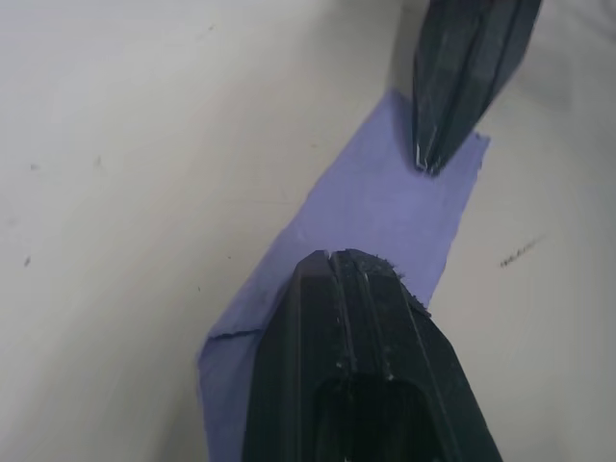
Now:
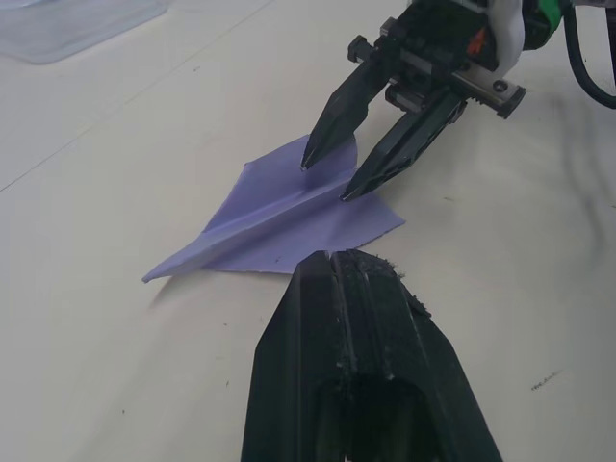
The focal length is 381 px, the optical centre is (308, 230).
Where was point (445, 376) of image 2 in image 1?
on the gripper
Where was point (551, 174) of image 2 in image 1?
out of view
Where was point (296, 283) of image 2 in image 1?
on the gripper
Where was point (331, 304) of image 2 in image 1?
on the gripper
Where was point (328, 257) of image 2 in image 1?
on the gripper
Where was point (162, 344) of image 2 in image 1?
out of view
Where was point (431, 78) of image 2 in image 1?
moved
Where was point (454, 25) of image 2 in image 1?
out of view
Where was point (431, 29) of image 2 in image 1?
out of view
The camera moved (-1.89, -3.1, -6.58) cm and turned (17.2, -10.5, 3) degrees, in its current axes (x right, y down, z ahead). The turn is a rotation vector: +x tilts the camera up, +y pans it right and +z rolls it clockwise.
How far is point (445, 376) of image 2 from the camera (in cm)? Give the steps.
In image 1: it moves with the camera, so can't triangulate
Depth by eye ≈ 6.0 cm
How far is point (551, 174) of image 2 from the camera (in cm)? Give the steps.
In image 1: out of view, so can't triangulate
Depth by eye ≈ 25.0 cm
